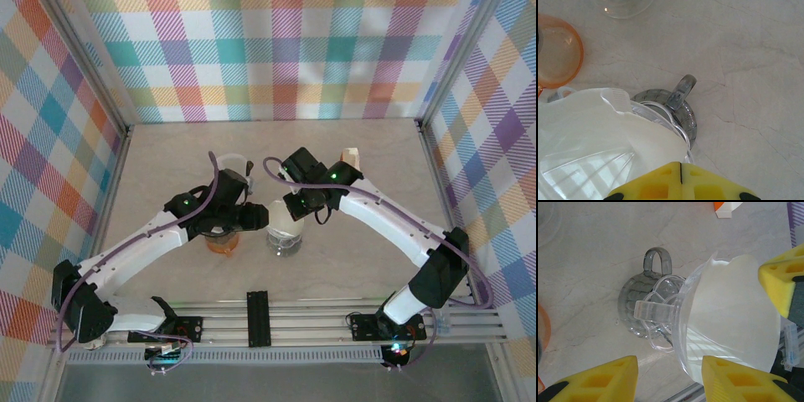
- What is the separation between the fingertips and the dripper @ (x=579, y=178)?
A. 6.3in
B. 1.7in
C. 3.3in
- C.
